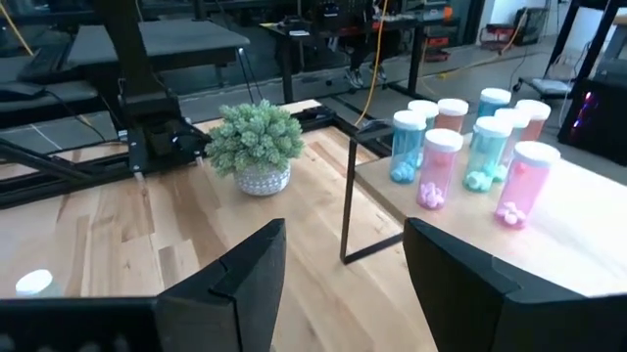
> Can you work out the 3D position of the pink bottle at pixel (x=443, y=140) relative to the camera? Please use x right, y down, z forward and give the numbers in cm.
(8.9, -2.6, 22.9)
> With x right, y down, z forward as the camera axes, give the position of the plant relative to the gripper's fingertips in cm.
(-9.9, -6.9, 34.5)
